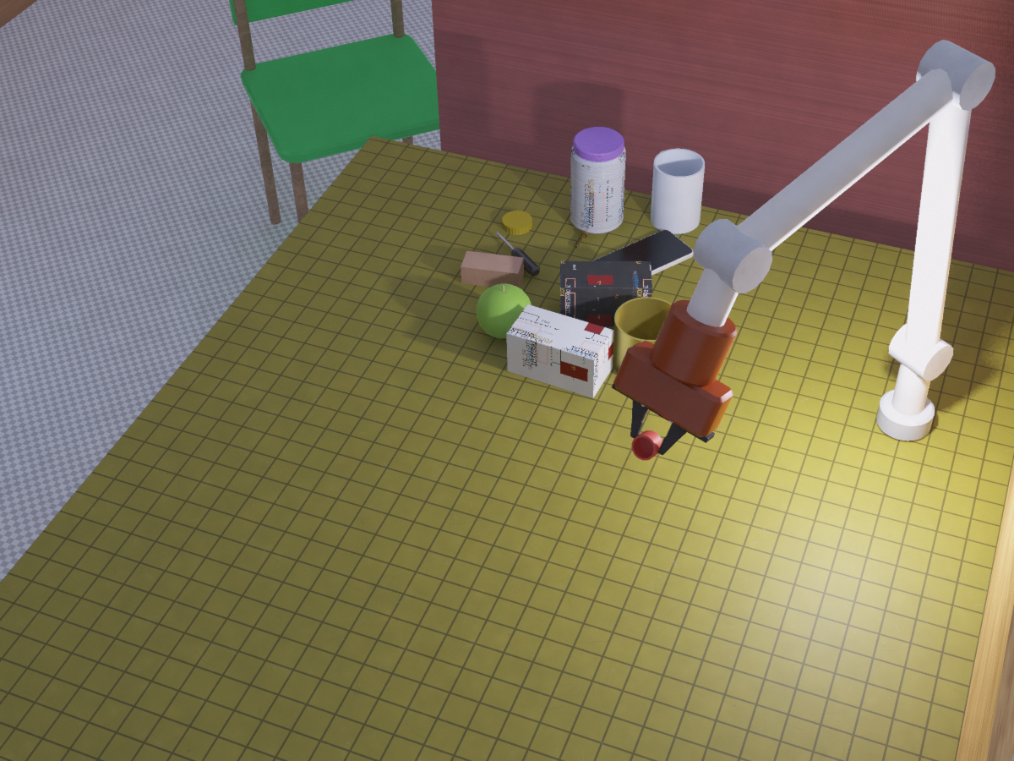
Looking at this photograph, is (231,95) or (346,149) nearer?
(346,149)

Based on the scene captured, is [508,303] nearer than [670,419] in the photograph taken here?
No

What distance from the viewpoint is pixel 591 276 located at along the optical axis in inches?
77.63

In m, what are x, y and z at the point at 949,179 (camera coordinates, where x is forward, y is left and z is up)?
(1.527, -0.481, 0.218)

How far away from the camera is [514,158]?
2.66 m

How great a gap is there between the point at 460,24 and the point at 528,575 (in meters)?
1.21

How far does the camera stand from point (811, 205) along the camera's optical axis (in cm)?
139.2

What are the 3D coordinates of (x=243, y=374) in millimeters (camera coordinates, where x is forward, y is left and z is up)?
(1944, 365, 9)

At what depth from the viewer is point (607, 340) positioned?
187.4 cm

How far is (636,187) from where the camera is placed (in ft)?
8.51

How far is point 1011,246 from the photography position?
2.38 meters

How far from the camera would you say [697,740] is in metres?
1.51

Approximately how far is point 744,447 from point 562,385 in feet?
0.85

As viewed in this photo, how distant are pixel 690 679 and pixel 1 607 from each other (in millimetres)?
810

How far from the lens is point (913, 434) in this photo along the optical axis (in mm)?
1811

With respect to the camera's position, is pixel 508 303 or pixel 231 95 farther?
pixel 231 95

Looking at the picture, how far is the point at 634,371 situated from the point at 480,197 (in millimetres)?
849
